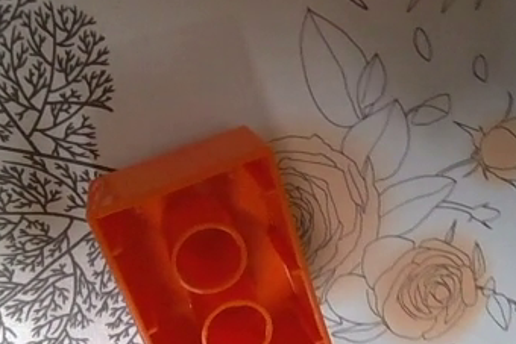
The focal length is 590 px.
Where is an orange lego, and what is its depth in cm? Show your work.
Position in the image: (191, 228)
Edges: (132, 312), (297, 239)
Apparent size = sqrt((297 - 132)^2 + (312 - 239)^2) = 180 px
Physical size: about 3.1 cm
Depth = focal length * physical size / apparent size = 590 * 3.1 / 180 = 10.2 cm
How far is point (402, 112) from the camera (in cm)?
12.9
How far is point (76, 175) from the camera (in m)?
0.114
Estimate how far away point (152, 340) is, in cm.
10.2
